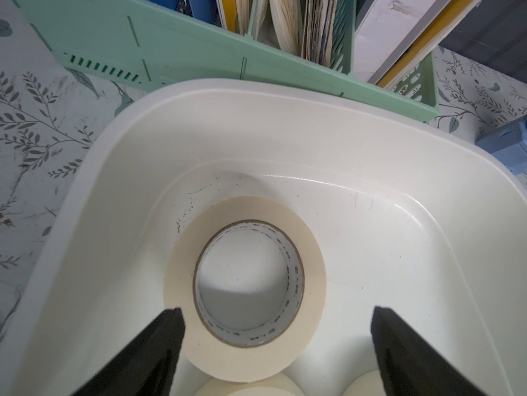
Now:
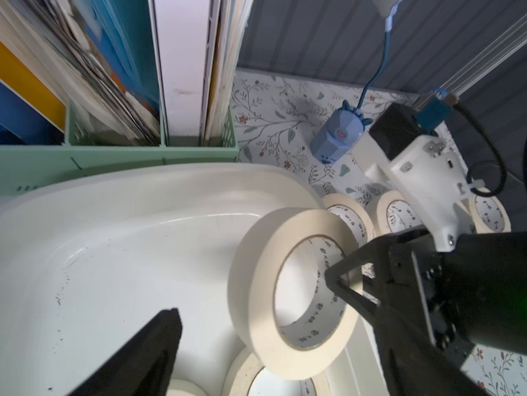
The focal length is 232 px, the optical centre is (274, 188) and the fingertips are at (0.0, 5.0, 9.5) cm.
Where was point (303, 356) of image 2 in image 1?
out of view
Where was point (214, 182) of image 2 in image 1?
[394, 144]
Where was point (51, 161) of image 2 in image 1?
[220, 57]
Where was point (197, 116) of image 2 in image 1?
[386, 54]
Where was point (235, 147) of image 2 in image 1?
[434, 106]
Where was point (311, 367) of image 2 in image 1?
out of view
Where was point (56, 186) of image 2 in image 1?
[234, 82]
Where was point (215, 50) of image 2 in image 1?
out of view
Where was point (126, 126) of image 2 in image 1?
[307, 36]
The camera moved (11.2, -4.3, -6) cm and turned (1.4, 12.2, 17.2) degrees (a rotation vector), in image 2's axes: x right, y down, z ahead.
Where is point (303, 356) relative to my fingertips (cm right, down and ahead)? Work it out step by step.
Same point in image 1: out of view, so can't triangulate
Depth by eye ≈ 16.9 cm
Right of the camera ≈ 2.2 cm
Down from the camera ≈ 11.4 cm
Offset = (right, down, depth) − fingertips = (2.2, 11.4, 16.9) − (0.0, 5.0, 9.5) = (2.2, 6.4, 7.4) cm
Between the fingers? no
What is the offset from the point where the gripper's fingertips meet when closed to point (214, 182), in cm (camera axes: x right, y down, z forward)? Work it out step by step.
Same point in image 1: (394, 144)
Lens distortion: small
Corrected for the turn = (394, 144) rotated by (-1.4, -12.2, -17.2) degrees = (321, 129)
Disparity in x = 321 − 214 = 107 px
Pixels from centre = 321 − 274 = 47 px
Depth = (focal length × move right − pixels from centre × move ahead) / disparity = (232 × 11.2 − 47 × (-6)) / 107 = (2598.4 − (-282)) / 107 = 2880.4 / 107 = 26.9 cm
Right of the camera = (x − centre x) × depth / focal length = (214 − 274) × 26.9 / 232 = -7.0 cm
Down from the camera = (y − centre y) × depth / focal length = (182 − 188) × 26.9 / 232 = -0.7 cm
Offset = (right, down, depth) − fingertips = (-7.0, -0.7, 26.9) − (0.0, 5.0, 9.5) = (-7.0, -5.7, 17.4) cm
Between the fingers? no
